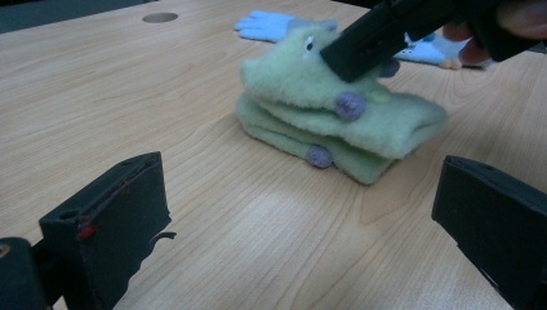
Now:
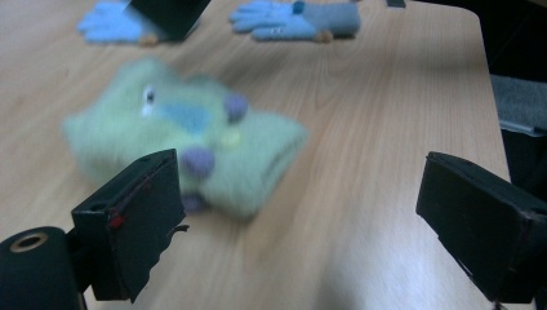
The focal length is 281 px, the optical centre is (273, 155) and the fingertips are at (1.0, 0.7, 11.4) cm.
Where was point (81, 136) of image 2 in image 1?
[255, 73]
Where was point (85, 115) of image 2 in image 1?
[260, 60]
